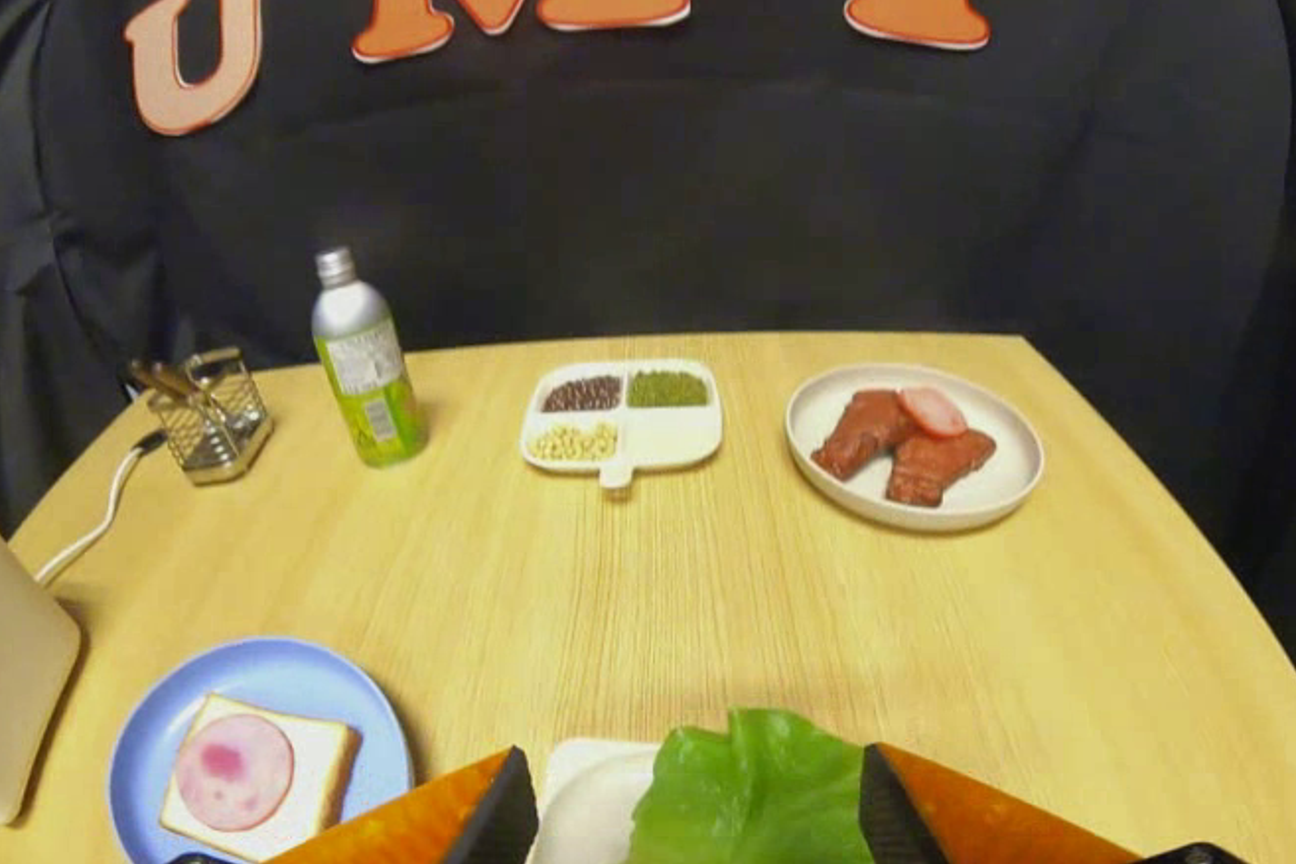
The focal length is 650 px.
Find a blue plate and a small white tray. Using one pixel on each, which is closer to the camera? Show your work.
Blue plate: pixel (277, 673), depth: about 29.8 cm
Small white tray: pixel (661, 436), depth: about 48.7 cm
Compare the depths: 29.8 < 48.7
Answer: blue plate
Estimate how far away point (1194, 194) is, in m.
0.520
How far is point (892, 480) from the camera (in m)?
0.429
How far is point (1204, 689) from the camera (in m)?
0.277
